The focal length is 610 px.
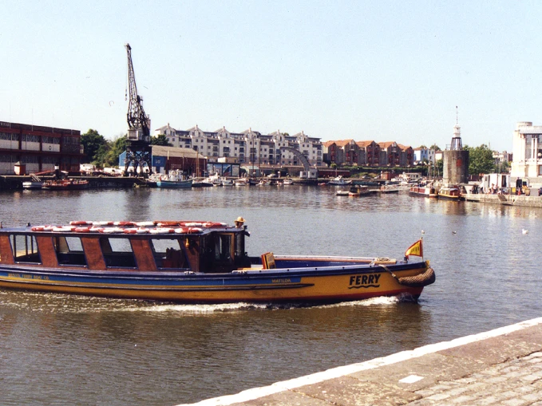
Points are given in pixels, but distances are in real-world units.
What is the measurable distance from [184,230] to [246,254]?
2.40m

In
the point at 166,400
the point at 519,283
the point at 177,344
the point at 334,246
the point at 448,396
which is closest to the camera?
the point at 448,396

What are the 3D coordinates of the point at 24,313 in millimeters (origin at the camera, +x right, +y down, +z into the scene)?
(-7272, 3249, 17948)

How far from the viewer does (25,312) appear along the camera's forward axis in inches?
710

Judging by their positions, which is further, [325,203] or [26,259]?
[325,203]

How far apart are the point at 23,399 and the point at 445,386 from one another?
789cm

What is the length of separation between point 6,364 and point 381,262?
420 inches

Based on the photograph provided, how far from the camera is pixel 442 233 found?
140ft

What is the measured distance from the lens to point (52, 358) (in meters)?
14.2

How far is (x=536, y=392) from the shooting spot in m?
9.34

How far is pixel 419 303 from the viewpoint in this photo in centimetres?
1963

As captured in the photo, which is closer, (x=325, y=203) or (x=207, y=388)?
(x=207, y=388)

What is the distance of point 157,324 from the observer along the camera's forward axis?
16.8 meters

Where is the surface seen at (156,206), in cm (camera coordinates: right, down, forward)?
(-1216, 43, 6518)

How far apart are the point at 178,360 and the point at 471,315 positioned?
9374 mm

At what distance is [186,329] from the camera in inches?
645

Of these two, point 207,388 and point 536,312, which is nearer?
point 207,388

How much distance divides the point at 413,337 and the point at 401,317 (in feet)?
5.23

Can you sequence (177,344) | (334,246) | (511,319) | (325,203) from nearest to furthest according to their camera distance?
(177,344)
(511,319)
(334,246)
(325,203)

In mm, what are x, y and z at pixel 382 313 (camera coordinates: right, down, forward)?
(3244, 3224, 17922)

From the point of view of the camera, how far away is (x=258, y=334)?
16.0 m

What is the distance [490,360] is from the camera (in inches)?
423

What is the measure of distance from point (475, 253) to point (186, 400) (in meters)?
24.2
